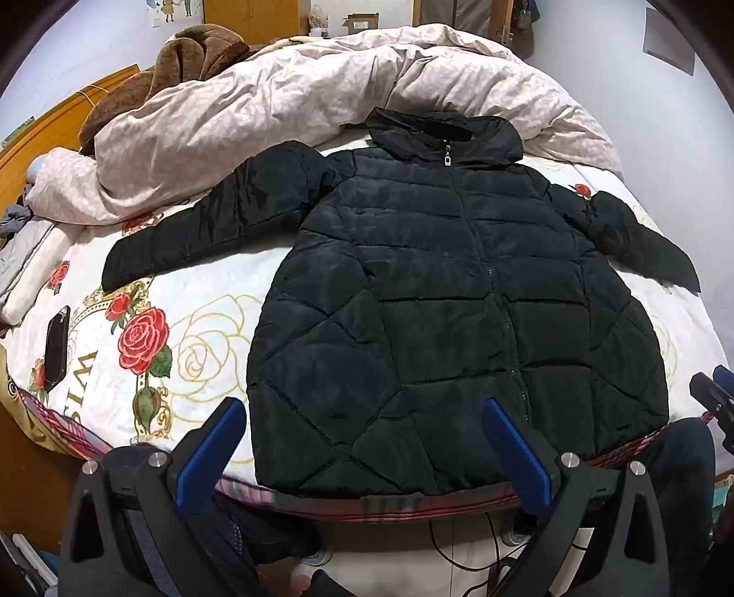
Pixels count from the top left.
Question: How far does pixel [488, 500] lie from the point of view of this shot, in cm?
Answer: About 21.0 cm.

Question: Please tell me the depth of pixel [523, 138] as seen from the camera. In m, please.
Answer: Depth: 0.586 m.

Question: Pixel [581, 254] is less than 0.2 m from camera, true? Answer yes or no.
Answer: No.

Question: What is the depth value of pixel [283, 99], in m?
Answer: Somewhere near 0.435 m.

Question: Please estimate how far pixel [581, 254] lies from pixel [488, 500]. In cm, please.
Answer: That's roughly 36.2 cm.

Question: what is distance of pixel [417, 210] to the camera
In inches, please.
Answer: Around 14.7 in.

